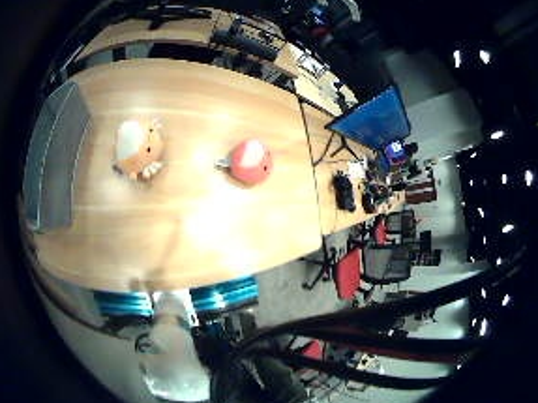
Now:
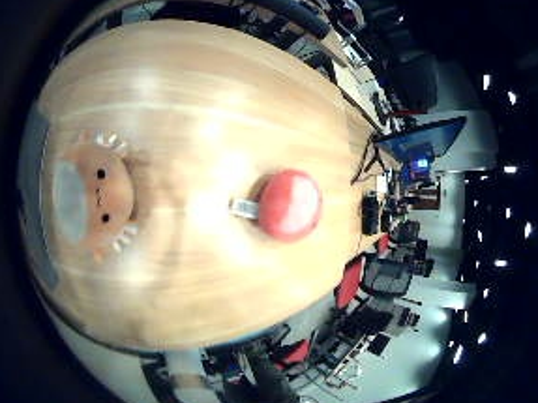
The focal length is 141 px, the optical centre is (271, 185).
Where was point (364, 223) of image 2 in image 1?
[338, 199]
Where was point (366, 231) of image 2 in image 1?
[341, 206]
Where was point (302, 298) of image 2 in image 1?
[279, 250]
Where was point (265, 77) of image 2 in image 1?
[234, 93]
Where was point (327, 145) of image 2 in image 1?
[283, 132]
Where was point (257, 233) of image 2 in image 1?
[232, 181]
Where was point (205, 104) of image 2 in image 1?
[199, 110]
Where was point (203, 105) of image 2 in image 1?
[198, 111]
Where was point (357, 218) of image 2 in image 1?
[329, 193]
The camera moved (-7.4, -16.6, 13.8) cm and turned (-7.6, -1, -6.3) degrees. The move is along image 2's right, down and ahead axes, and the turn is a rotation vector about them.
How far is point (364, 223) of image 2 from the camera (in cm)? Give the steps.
Match in image 1: (338, 199)
Lens distortion: too large to triangulate
Depth by eye ≈ 59.8 cm
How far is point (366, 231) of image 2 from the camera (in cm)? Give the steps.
Match in image 1: (341, 206)
Lens distortion: too large to triangulate
Depth by eye ≈ 58.4 cm
